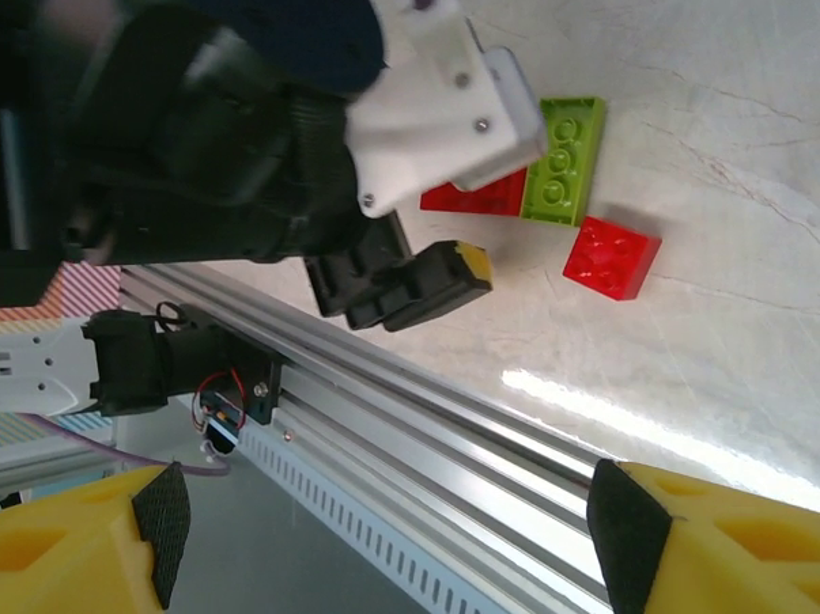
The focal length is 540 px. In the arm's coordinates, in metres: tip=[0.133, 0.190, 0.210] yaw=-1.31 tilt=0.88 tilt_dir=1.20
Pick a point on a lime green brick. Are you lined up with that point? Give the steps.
Lime green brick: pixel (562, 175)
Where the gripper would land, going straight down: (705, 369)
Error right in the picture ≈ -0.060 m
Error up in the picture ≈ 0.095 m
Picture right, in the arm's axes = (cos(yaw), sin(yaw)) = (cos(-1.31), sin(-1.31)) = (0.258, -0.966)
Picture up, in the arm's axes = (-sin(yaw), cos(yaw)) = (0.966, 0.258)
Move = error right · picture right + error up · picture up = -0.060 · (0.258, -0.966) + 0.095 · (0.966, 0.258) = (0.076, 0.082) m
Goal = tip + move = (0.133, 0.190) + (0.076, 0.082) = (0.209, 0.272) m
Distance to move = √(0.076² + 0.082²) = 0.112 m
Lined up (within 0.02 m)? 0.112 ≥ 0.02, so no
